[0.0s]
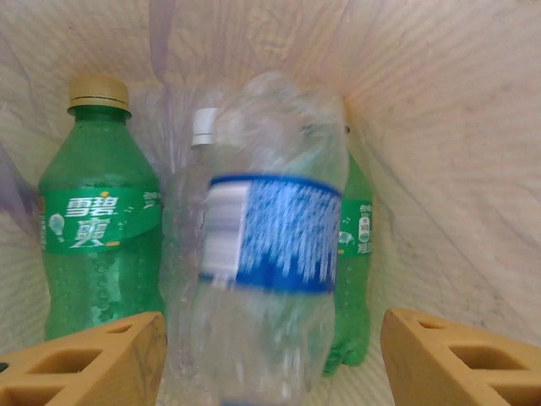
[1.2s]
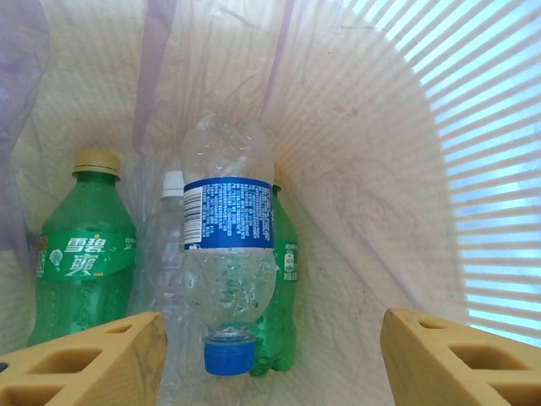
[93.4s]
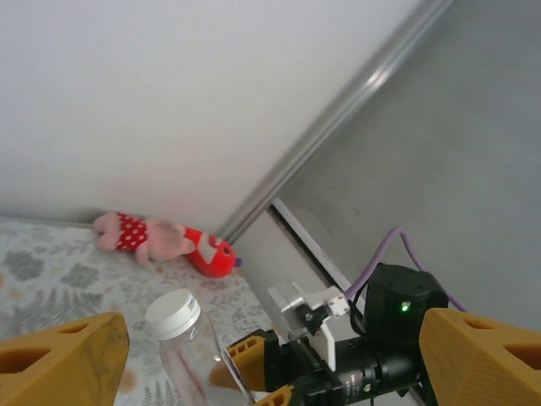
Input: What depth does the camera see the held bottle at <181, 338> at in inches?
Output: 9.9
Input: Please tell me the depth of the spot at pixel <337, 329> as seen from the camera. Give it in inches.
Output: 36.7
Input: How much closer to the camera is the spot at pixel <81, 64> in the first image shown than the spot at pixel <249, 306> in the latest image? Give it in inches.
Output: 28.6
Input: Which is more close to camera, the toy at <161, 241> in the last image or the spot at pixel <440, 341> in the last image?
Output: spot at pixel <440, 341> in the last image
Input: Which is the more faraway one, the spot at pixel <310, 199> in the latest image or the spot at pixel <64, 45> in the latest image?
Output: spot at pixel <310, 199> in the latest image
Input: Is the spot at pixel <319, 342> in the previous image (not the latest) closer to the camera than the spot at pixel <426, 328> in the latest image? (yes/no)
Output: no
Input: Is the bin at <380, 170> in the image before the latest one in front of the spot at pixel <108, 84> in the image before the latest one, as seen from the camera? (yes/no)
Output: yes
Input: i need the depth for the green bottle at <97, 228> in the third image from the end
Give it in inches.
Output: 6.5
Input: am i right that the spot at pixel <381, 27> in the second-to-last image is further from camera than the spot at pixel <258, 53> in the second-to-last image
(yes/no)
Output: no
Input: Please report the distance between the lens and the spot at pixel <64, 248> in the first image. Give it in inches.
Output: 6.5
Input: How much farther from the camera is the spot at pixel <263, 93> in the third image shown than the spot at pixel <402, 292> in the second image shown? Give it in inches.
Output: 25.1
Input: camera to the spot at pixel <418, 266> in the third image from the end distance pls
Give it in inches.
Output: 6.5
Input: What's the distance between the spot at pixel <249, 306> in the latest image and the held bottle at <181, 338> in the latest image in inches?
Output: 26.3
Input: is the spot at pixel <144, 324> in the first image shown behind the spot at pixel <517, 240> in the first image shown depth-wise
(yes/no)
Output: no
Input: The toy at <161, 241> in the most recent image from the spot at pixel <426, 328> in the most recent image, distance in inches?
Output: 27.8
